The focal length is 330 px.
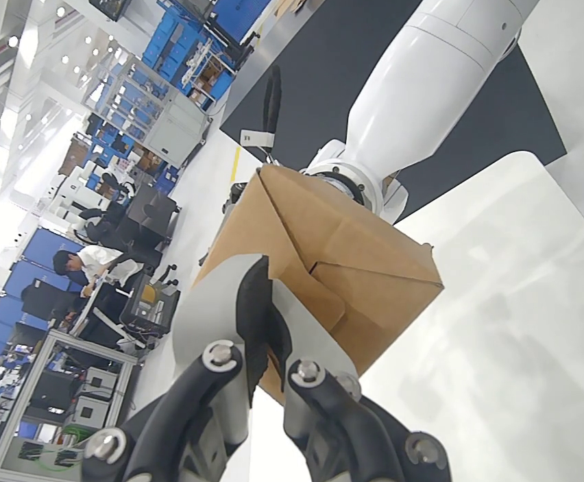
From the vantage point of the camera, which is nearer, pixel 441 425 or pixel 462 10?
pixel 462 10

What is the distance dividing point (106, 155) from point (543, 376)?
6.772 meters

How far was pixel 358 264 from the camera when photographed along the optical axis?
5.04 inches

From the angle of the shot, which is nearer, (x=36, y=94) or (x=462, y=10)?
(x=462, y=10)

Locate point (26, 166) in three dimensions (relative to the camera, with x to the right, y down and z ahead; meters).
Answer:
(-4.987, -1.451, 5.820)

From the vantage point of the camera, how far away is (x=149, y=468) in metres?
0.055

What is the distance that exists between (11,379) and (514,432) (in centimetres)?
380.6

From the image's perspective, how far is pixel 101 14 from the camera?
548.2 centimetres

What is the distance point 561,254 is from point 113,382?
3.305 metres

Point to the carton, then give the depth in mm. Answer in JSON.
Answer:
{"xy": [330, 250], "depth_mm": 129}

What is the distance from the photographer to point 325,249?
5.11 inches

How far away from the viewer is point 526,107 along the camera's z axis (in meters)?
1.041

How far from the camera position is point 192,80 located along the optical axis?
20.593ft

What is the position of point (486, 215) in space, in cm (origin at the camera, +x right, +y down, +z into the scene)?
(27.3, -3.5, 48.4)

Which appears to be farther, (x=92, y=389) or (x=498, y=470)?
(x=92, y=389)

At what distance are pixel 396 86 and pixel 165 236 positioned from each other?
4520 mm

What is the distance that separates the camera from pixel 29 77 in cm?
565.7

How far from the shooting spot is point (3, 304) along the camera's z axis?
366.2 cm
